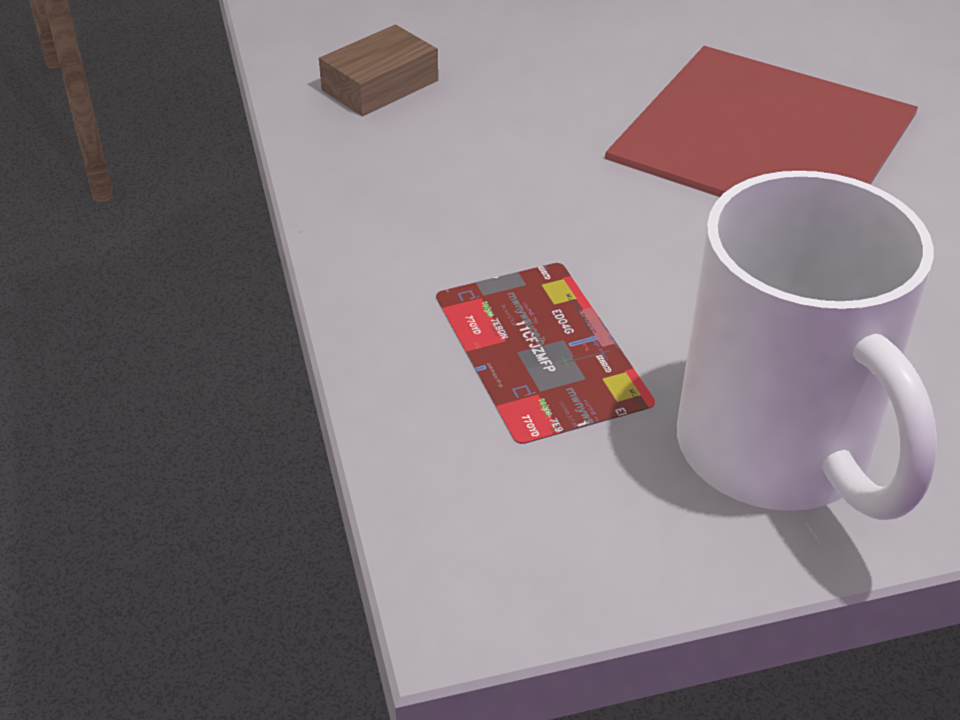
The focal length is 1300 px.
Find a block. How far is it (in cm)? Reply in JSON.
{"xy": [378, 69], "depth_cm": 59.3}
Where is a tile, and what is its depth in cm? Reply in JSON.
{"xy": [758, 126], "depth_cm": 58.4}
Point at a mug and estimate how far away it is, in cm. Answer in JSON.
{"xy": [806, 360], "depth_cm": 38.0}
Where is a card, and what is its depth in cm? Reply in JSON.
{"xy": [543, 352], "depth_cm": 48.0}
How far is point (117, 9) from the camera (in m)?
2.183
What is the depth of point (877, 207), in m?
0.407
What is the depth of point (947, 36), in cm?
65.0
